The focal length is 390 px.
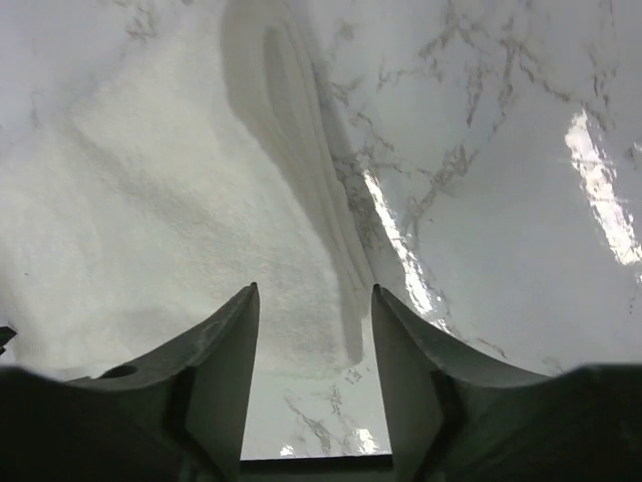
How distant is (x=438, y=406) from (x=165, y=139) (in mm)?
214

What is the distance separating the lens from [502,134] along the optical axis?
0.572 feet

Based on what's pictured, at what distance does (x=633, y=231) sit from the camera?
163mm

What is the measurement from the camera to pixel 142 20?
24.4 centimetres

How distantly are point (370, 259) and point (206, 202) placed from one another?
100 mm

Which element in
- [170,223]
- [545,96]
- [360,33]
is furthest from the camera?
[170,223]

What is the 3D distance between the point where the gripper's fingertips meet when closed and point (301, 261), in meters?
0.057

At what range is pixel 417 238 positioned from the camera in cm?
20.7

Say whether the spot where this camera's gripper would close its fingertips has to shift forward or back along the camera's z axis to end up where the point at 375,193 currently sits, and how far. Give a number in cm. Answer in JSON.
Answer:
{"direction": "forward", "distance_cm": 6.1}

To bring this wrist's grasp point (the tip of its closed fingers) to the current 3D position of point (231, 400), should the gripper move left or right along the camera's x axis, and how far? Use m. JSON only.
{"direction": "left", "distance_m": 0.022}

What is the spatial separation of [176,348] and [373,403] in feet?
0.637

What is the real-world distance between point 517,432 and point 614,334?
0.171 m

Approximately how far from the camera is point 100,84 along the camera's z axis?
0.875ft

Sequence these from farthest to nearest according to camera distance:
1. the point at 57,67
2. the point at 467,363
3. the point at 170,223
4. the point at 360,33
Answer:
1. the point at 57,67
2. the point at 170,223
3. the point at 360,33
4. the point at 467,363

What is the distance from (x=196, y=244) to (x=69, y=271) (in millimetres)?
157

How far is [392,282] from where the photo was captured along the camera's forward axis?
0.221 m

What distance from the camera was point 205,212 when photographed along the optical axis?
229 mm

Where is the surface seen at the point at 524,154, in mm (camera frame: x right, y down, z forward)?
(91, -39, 173)

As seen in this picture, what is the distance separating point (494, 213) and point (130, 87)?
0.217 meters

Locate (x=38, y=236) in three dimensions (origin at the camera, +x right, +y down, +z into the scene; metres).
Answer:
(-0.237, -0.005, 0.328)

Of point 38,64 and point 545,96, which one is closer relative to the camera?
point 545,96

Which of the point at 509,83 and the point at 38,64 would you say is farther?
the point at 38,64

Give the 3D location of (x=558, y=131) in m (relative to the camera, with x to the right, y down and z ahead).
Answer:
(0.101, -0.047, 0.165)

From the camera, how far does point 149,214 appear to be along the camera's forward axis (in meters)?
0.252

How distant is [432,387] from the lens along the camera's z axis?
7.3 centimetres

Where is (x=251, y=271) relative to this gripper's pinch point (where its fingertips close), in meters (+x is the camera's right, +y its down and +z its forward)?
(-0.037, -0.004, 0.075)

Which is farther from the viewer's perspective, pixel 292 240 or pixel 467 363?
pixel 292 240
